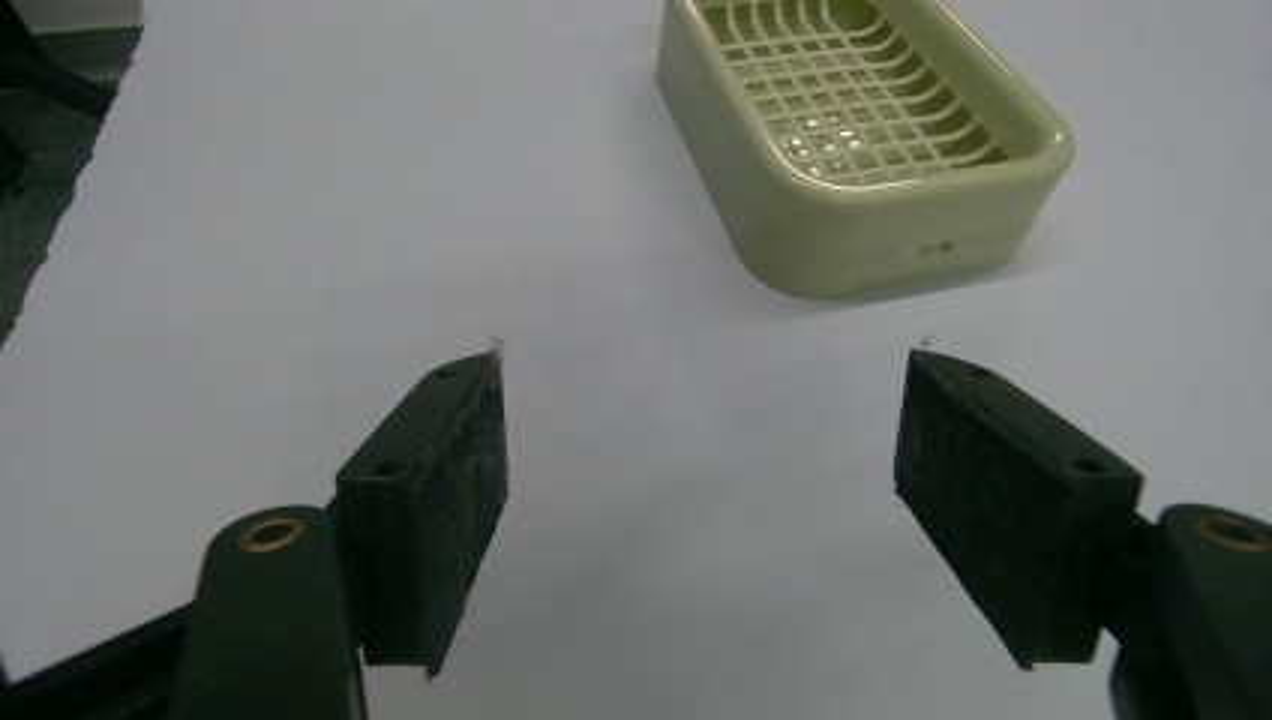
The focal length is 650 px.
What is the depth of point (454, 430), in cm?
7.9
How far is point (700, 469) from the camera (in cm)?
14.5
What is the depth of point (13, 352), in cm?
15.8
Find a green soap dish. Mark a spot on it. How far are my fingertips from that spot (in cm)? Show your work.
Where the fingertips would meet: pixel (691, 403), depth: about 11.4 cm
Green soap dish: pixel (862, 136), depth: about 18.8 cm
Ahead = object depth - fingertip depth = 18.8 - 11.4 = 7.4 cm
Right of the fingertips: about 5.6 cm
Down from the fingertips: about -7.2 cm
Distance = sqrt(ahead^2 + right^2 + down^2) = sqrt(7.4^2 + 5.6^2 + (-7.2)^2) = 11.7 cm
